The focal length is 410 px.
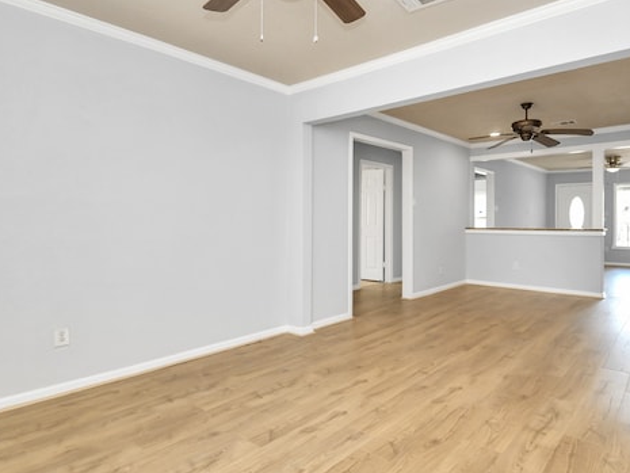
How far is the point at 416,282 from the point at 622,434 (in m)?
3.81

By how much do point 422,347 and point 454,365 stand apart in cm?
48

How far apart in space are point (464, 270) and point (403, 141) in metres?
2.71

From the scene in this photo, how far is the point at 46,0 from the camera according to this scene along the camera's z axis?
108 inches

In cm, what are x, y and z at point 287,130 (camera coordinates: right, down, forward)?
(-26, -108, 421)

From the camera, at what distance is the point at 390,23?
2.76 metres

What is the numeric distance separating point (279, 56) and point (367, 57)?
733mm

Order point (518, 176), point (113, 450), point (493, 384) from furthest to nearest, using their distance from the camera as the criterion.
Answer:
point (518, 176), point (493, 384), point (113, 450)

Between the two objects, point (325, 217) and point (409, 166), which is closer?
point (325, 217)

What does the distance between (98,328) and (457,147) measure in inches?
227

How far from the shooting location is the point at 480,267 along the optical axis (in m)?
6.80

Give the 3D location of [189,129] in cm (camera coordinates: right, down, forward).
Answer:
(-101, -88, 348)

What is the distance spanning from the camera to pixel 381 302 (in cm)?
555

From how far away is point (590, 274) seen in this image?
561 centimetres

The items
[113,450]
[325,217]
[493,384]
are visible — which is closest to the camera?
[113,450]

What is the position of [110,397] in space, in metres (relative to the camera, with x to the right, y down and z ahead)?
(-1.29, 1.03, 2.86)

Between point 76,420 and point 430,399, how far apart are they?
6.84 ft

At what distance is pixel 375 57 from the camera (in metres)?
3.34

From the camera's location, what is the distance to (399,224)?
707 centimetres

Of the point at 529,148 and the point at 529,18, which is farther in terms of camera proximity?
the point at 529,148

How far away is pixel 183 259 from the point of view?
3478 millimetres

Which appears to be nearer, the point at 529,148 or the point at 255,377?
the point at 255,377

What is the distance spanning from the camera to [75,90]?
293 cm
